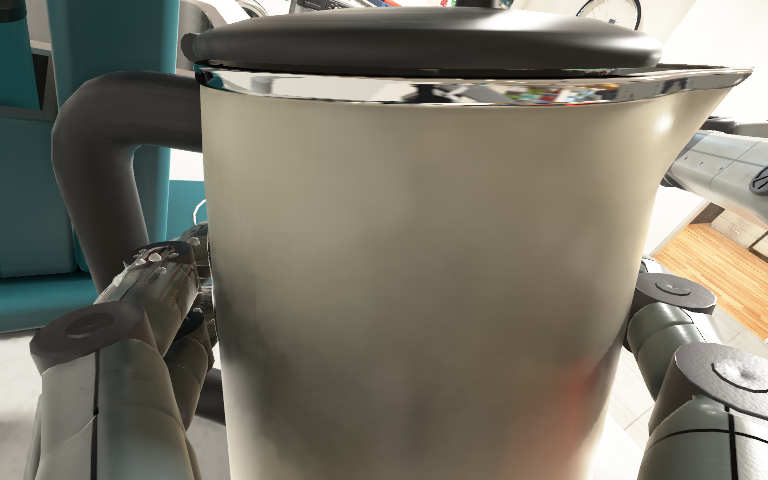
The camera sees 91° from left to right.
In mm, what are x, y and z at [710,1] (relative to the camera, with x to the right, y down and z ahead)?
(2454, -1792, 2842)

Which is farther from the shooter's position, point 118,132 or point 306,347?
point 118,132

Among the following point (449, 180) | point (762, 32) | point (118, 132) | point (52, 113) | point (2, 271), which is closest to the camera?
point (449, 180)

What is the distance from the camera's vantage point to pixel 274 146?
0.218 ft

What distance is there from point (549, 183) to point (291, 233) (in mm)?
46

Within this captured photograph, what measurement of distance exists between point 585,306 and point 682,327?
0.091ft

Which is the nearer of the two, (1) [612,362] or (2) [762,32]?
(1) [612,362]

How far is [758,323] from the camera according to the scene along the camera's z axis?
317.7 centimetres

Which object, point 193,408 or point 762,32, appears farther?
point 762,32

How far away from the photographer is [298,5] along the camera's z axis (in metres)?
2.67

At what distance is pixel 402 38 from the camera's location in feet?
0.18

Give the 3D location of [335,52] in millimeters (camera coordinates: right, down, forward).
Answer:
(-7, -28, 56)

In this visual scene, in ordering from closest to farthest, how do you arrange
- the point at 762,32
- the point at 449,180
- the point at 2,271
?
the point at 449,180 → the point at 2,271 → the point at 762,32

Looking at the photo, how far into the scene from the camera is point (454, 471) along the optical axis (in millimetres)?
83

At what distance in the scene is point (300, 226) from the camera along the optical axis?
68 mm

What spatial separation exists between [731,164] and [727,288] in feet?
14.46

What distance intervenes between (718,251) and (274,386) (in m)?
6.00

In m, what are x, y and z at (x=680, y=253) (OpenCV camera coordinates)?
(3.063, 0.139, 3.907)

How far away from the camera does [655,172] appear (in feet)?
0.26

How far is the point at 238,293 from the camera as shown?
0.283ft

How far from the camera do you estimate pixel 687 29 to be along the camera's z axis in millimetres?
2958

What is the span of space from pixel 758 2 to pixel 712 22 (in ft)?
0.82
